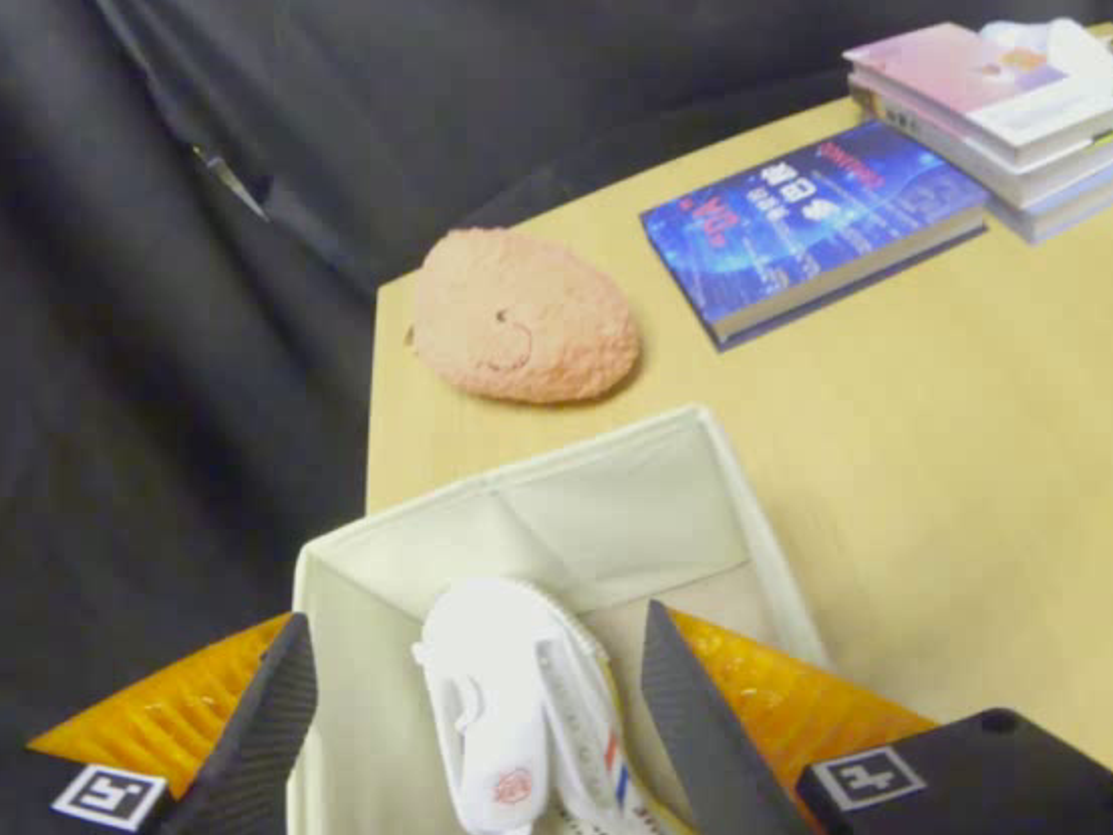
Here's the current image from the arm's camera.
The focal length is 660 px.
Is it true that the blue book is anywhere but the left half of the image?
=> yes
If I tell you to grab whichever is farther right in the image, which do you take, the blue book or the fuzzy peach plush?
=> the blue book
